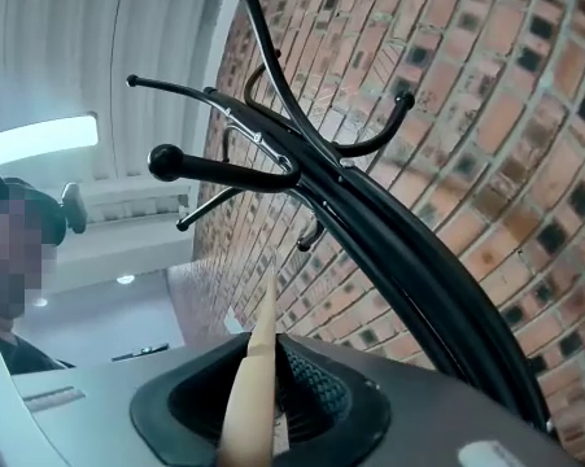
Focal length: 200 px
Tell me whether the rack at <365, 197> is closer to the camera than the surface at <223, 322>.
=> Yes
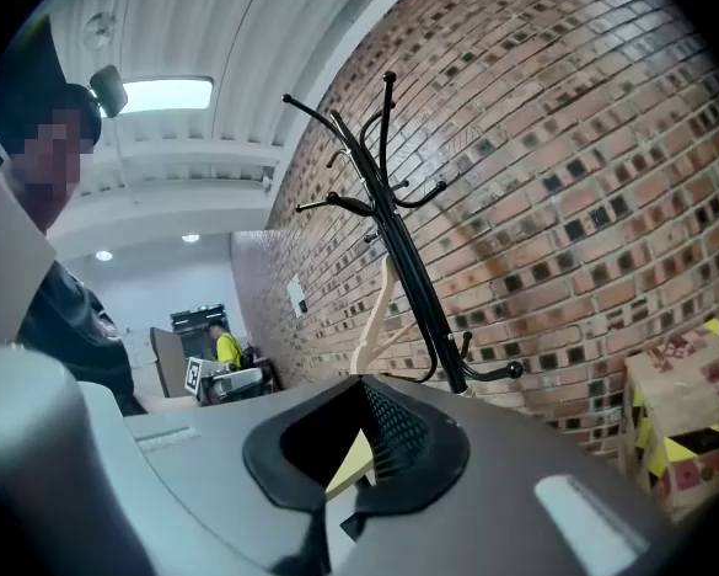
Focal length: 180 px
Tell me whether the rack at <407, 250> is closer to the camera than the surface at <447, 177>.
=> Yes
